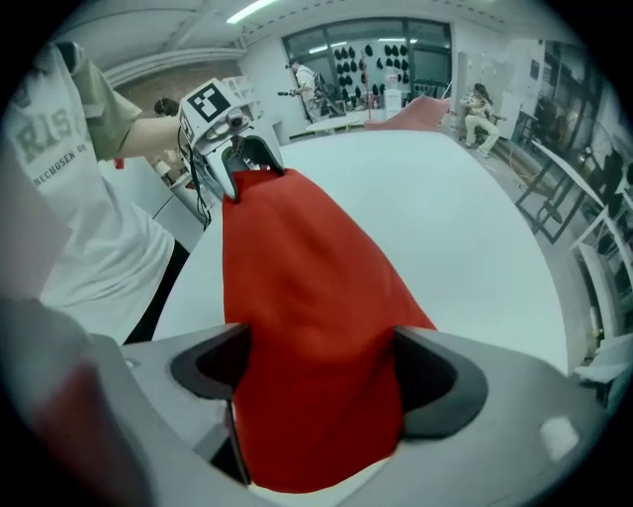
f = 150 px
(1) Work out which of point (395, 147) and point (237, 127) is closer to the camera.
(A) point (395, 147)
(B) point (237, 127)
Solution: B
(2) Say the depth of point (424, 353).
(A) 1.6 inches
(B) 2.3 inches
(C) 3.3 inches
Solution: C
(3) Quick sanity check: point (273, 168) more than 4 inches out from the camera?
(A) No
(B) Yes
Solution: B
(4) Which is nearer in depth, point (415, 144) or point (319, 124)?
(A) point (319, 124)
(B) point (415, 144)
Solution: B
